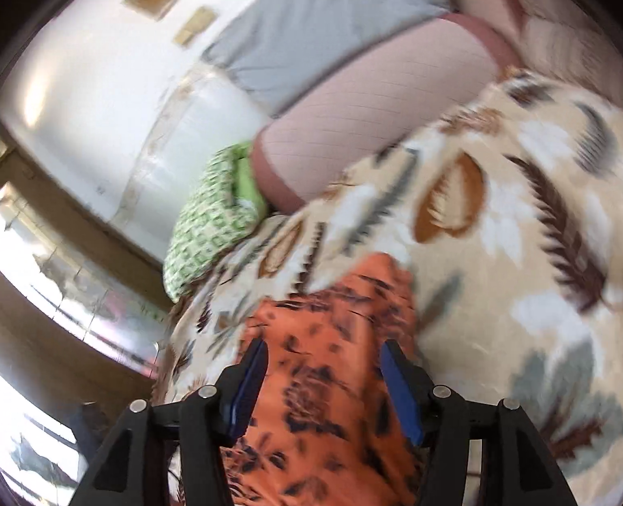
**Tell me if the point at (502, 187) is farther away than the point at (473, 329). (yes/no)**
yes

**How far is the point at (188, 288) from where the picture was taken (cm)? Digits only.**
67.1

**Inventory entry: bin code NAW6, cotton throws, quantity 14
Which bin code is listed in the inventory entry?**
NAW6

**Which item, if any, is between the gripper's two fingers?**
An orange cloth with a dark floral print is between the fingers, though it isn't clear whether they are touching it.

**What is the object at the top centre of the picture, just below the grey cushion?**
It is a pink quilted cushion or bolster with darker reddish edging.

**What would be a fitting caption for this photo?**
A robot gripper reaches toward an orange patterned cloth on a leaf-print bed or sofa with cushions behind it.

